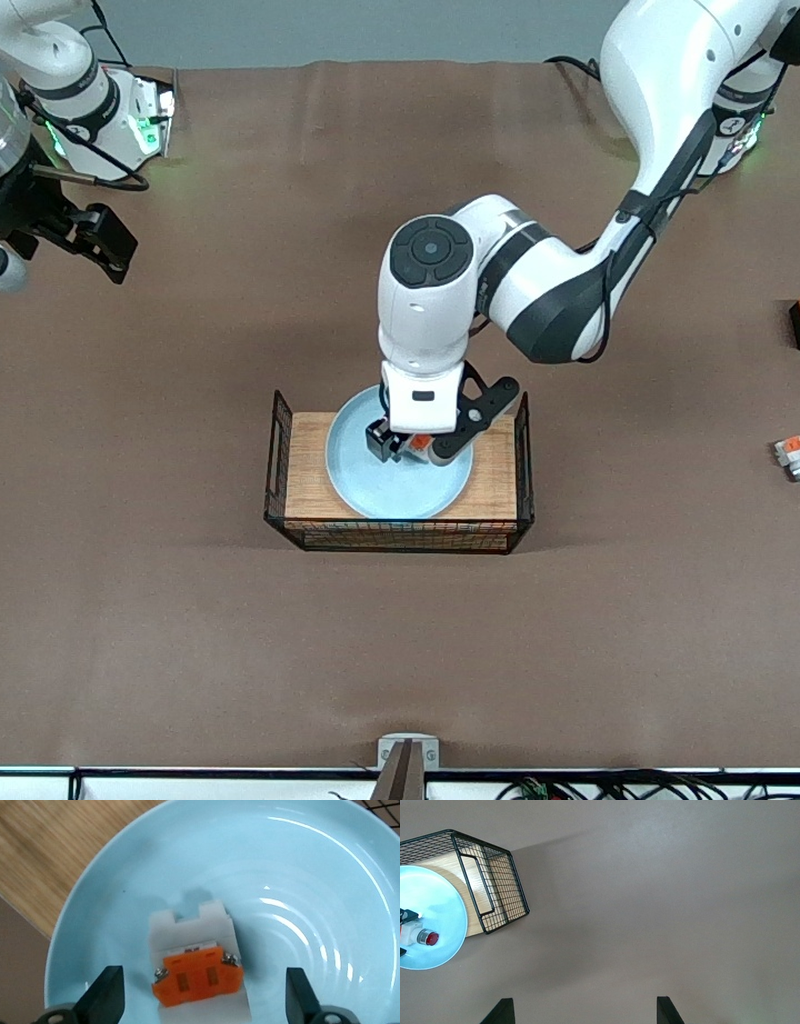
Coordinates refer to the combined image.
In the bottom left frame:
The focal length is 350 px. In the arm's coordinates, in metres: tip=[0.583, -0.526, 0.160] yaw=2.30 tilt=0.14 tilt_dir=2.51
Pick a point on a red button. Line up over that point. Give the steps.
Red button: at (199, 983)
Spot straight below the gripper: (204, 992)
Offset right in the picture ≈ -0.004 m
Offset up in the picture ≈ 0.017 m
Picture right, in the arm's axes = (cos(yaw), sin(yaw)) = (cos(2.30), sin(2.30)) = (-0.666, 0.746)
Picture up, in the arm's axes = (-sin(yaw), cos(yaw)) = (-0.746, -0.666)
Move = offset right × picture right + offset up × picture up = -0.004 × (-0.666, 0.746) + 0.017 × (-0.746, -0.666) = (-0.010, -0.014) m
Target = tip + move = (0.583, -0.526) + (-0.010, -0.014) = (0.573, -0.540) m
Distance to move = √((-0.010)² + (-0.014)²) = 0.017 m
Lined up already (within 0.02 m)? 0.017 < 0.02, so yes
